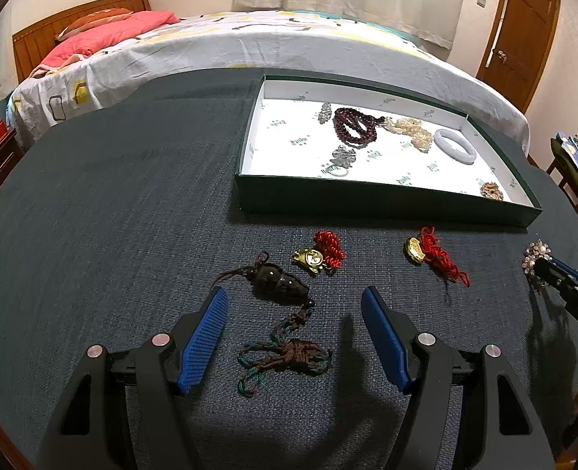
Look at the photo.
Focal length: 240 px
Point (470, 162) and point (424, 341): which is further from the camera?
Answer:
point (470, 162)
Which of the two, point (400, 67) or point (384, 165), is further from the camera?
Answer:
point (400, 67)
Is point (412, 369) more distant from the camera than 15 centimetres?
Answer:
no
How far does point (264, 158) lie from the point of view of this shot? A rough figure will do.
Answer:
roughly 21 centimetres
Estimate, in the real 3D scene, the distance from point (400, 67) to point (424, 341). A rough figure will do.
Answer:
roughly 56 centimetres
